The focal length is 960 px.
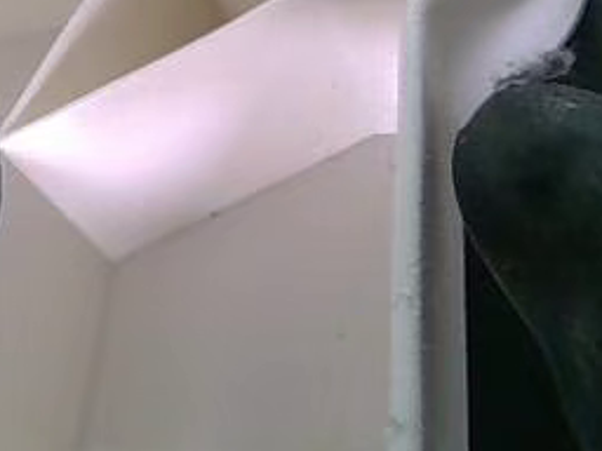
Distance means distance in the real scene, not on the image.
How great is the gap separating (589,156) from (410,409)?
2.8 centimetres

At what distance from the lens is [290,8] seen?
0.122 metres

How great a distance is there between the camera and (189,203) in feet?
0.498

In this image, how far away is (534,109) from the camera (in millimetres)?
91

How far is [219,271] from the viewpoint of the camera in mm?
150

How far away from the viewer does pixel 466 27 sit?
0.375 feet

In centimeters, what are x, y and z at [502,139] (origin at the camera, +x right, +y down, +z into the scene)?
(1.9, -0.8, 9.3)

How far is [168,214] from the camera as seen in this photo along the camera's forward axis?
0.153 metres

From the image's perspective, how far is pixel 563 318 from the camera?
0.087 metres

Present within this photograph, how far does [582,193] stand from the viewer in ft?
0.274

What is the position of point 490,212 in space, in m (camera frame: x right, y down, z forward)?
(0.017, -0.002, 0.094)

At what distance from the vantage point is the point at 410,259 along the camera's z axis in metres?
0.099

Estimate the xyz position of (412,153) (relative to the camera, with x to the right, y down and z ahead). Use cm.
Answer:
(1.2, -0.8, 10.5)
